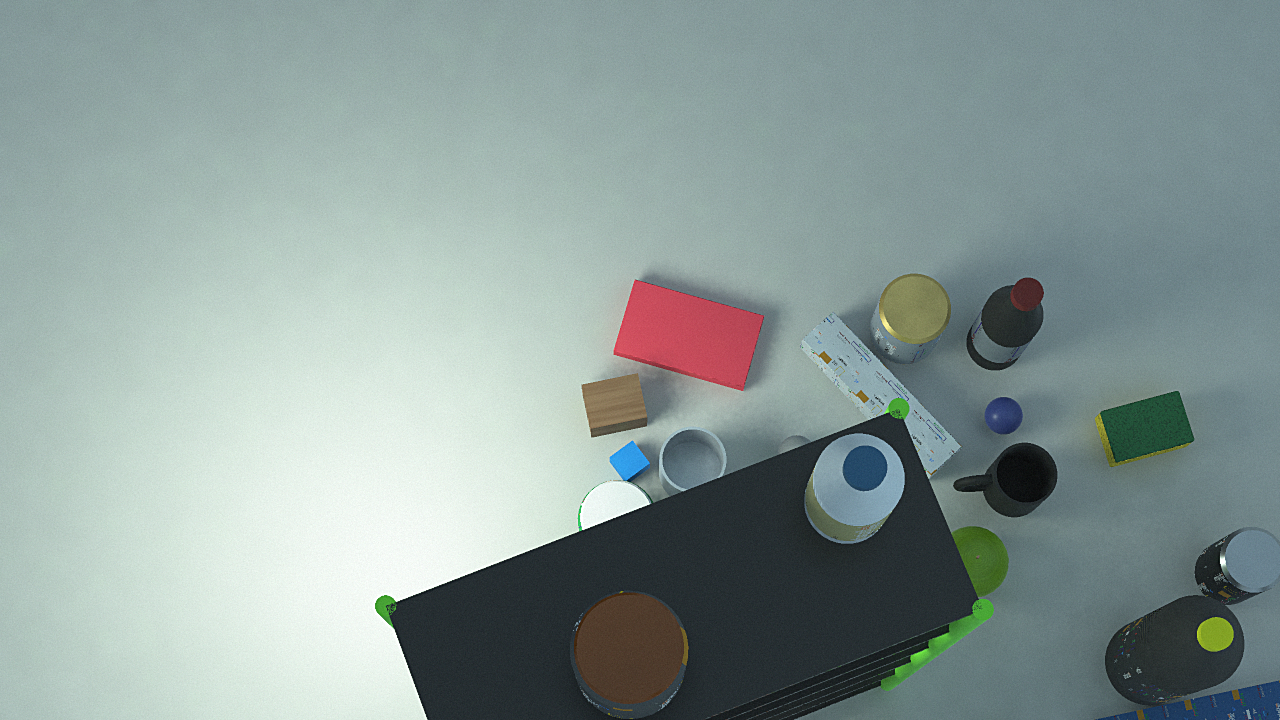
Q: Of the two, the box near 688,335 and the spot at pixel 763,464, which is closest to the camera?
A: the spot at pixel 763,464
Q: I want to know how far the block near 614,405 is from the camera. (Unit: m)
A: roughly 2.51 meters
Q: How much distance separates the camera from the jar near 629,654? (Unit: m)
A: roughly 1.67 meters
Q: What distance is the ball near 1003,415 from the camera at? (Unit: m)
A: roughly 2.52 meters
